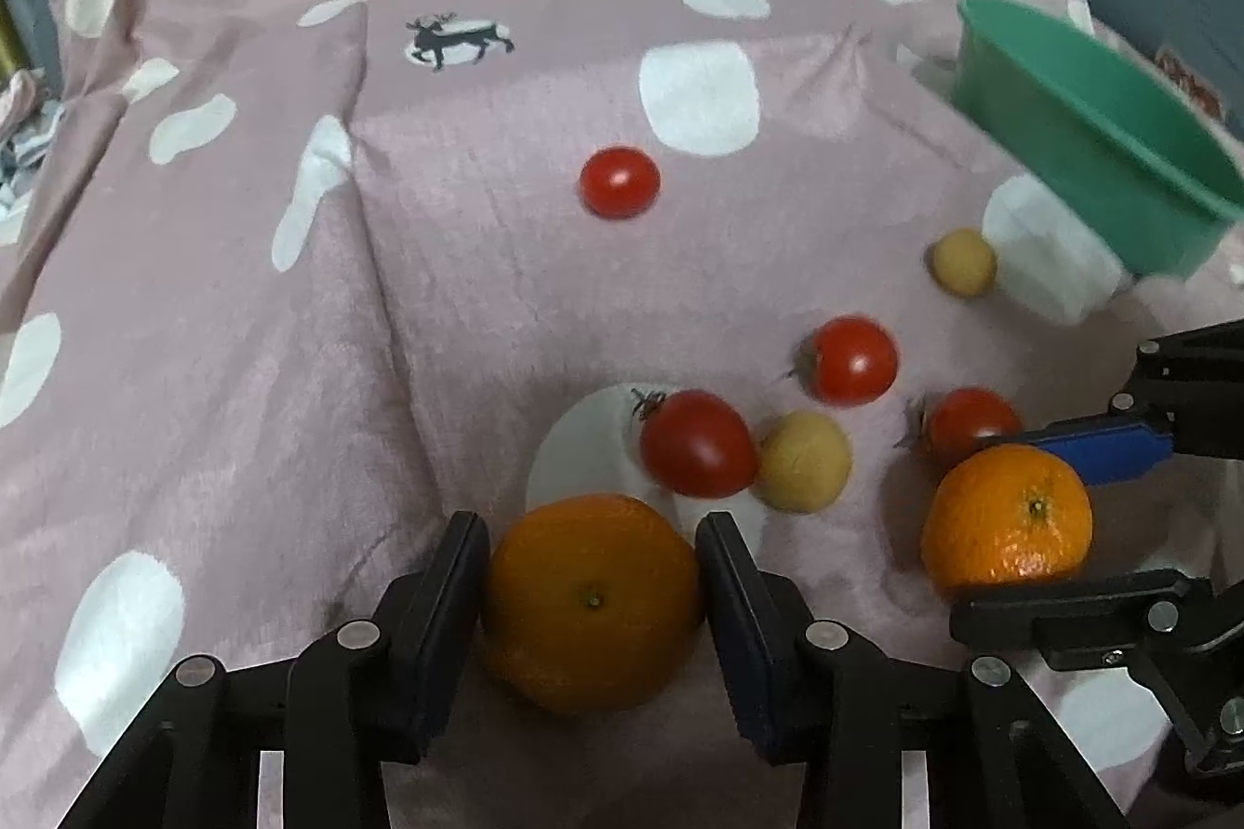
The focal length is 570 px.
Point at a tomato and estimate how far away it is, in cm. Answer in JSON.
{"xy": [700, 449], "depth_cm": 14.0}
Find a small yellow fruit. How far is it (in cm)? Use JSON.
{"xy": [803, 454], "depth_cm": 13.8}
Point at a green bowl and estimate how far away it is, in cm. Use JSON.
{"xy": [1036, 88], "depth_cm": 16.5}
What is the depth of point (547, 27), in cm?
32.2
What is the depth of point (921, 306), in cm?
18.9
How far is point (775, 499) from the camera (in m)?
0.141
